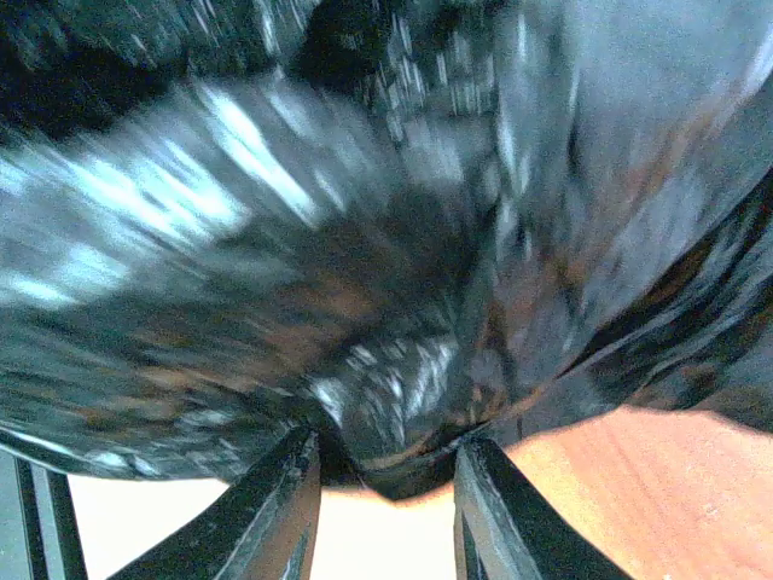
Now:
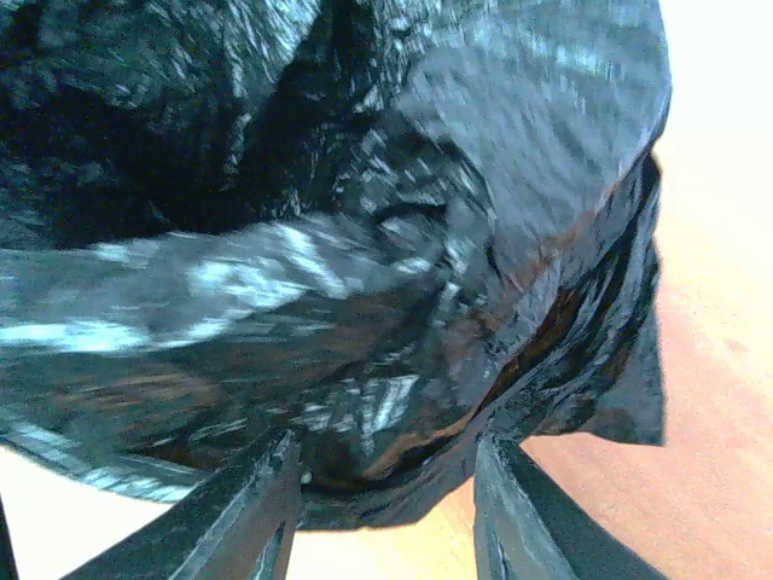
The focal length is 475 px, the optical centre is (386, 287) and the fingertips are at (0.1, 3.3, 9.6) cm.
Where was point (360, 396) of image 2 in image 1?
[383, 376]
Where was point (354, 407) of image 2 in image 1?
[377, 390]
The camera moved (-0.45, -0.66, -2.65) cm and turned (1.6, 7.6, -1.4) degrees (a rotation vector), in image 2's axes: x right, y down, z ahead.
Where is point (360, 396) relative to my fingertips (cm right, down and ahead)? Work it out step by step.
Match in image 1: (383, 376)
Lens distortion: small
With the camera's turn undone = (383, 376) rotated by (-1.6, -7.6, 1.4) degrees = (317, 390)
Shift in x = 317 − 360 = -43 px
Pixels from centre = 317 − 386 = -69 px
Depth = (focal length × move right − pixels from centre × move ahead) ÷ shift = (475 × (-0.45) − (-69) × (-2.65)) ÷ (-43) = (-213.75 − 182.85) ÷ (-43) = -396.6 ÷ (-43) = 9.2 cm
Right of the camera = (x − centre x) × depth ÷ focal length = (360 − 386) × 9.2 ÷ 475 = -0.5 cm
Down from the camera = (y − centre y) × depth ÷ focal length = (396 − 287) × 9.2 ÷ 475 = 2.1 cm
From the fingertips = (right, down, depth) − fingertips = (-0.5, 2.1, 9.2) − (0.1, 3.3, 9.6) = (-0.6, -1.2, -0.4) cm
If I closed now, would that point be between the fingertips? maybe
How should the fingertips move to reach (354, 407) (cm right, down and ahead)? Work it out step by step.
Match in image 1: (377, 390)
Lens distortion: small
With the camera's turn undone = (377, 390) rotated by (-1.6, -7.6, 1.4) degrees = (310, 404)
Shift in x = 310 − 354 = -44 px
Pixels from centre = 310 − 386 = -76 px
Depth = (focal length × move right − pixels from centre × move ahead) ÷ shift = (475 × (-0.45) − (-76) × (-2.65)) ÷ (-44) = (-213.75 − 201.4) ÷ (-44) = -415.15 ÷ (-44) = 9.4 cm
Right of the camera = (x − centre x) × depth ÷ focal length = (354 − 386) × 9.4 ÷ 475 = -0.6 cm
Down from the camera = (y − centre y) × depth ÷ focal length = (407 − 287) × 9.4 ÷ 475 = 2.4 cm
From the fingertips = (right, down, depth) − fingertips = (-0.6, 2.4, 9.4) − (0.1, 3.3, 9.6) = (-0.7, -0.9, -0.2) cm
If I closed now, would that point be between the fingertips? yes
